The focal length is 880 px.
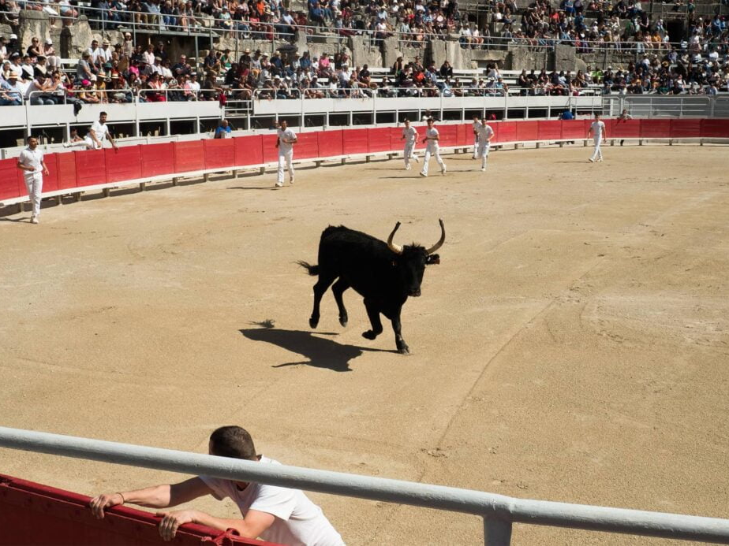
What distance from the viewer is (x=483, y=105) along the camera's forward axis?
1540 inches

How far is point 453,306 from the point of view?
36.3ft

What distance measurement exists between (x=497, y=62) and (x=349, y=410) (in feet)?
134

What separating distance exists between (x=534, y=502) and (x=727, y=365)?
712cm

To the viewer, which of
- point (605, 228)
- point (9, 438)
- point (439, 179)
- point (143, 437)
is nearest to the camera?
point (9, 438)

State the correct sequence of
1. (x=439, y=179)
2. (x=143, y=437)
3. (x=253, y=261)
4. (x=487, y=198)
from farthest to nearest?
(x=439, y=179)
(x=487, y=198)
(x=253, y=261)
(x=143, y=437)

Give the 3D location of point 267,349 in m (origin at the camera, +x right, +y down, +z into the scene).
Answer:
(-1.02, 0.80, 9.30)

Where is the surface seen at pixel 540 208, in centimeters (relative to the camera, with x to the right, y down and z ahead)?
(371, -137, 1863)

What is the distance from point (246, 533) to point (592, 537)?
2934 mm

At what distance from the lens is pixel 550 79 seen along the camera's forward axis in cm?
4347

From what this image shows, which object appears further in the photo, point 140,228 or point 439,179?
point 439,179

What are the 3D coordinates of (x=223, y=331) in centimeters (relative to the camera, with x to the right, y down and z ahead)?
(-157, 65, 989)

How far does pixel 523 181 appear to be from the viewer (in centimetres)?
2333

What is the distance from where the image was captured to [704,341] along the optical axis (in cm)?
944

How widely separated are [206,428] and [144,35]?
82.7 feet

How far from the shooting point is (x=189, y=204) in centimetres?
1958

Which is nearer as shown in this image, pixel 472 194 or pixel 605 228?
pixel 605 228

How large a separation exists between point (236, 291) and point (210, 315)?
125cm

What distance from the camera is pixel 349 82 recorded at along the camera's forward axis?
113 feet

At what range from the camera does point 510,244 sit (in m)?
14.8

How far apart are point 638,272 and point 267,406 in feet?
23.4

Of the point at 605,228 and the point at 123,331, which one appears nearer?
the point at 123,331

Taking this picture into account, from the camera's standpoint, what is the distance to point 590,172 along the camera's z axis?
25.3 meters
